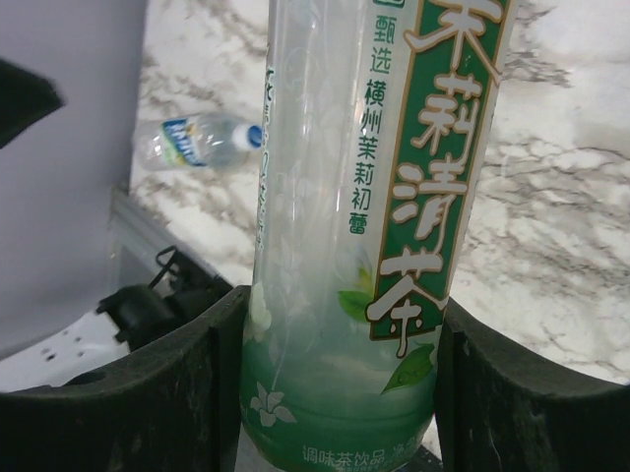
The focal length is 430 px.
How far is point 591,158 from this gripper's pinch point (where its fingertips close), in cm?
25.8

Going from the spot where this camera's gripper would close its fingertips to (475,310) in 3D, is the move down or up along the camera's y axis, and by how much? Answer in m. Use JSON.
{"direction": "down", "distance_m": 0.049}

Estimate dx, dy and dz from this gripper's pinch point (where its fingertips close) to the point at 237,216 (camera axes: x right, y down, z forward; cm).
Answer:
(-10.8, -4.4, 42.3)

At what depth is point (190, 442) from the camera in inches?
3.21

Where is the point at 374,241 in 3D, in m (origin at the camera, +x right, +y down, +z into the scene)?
(0.013, 0.001, 0.090)

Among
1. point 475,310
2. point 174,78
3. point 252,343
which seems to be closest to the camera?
point 252,343

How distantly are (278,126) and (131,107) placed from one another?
71.1 cm

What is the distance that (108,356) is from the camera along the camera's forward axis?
488mm

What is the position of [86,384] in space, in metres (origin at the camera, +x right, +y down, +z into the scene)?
(-0.036, 0.023, 0.070)

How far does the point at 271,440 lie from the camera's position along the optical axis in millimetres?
108

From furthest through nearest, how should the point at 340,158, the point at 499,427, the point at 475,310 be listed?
the point at 475,310, the point at 340,158, the point at 499,427

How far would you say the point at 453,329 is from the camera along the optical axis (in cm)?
9.8

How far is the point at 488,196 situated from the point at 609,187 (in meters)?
0.091

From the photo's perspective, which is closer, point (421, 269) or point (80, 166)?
point (421, 269)

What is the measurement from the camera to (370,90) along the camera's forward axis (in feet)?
0.269

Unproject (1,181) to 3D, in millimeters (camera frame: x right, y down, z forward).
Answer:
(-440, -77, 645)

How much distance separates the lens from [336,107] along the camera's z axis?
84mm

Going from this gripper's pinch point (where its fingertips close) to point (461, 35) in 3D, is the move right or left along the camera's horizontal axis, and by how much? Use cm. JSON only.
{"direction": "right", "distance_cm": 2.0}

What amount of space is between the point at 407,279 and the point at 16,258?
79.0cm

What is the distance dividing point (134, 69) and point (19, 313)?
0.453 meters

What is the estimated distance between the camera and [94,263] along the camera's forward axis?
2.703 feet

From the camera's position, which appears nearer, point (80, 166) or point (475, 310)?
point (475, 310)

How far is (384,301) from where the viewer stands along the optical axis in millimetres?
94

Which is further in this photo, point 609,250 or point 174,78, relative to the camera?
point 174,78

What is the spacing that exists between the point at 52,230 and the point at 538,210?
2.396 ft

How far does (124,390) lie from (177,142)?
483 mm

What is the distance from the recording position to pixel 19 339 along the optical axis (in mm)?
791
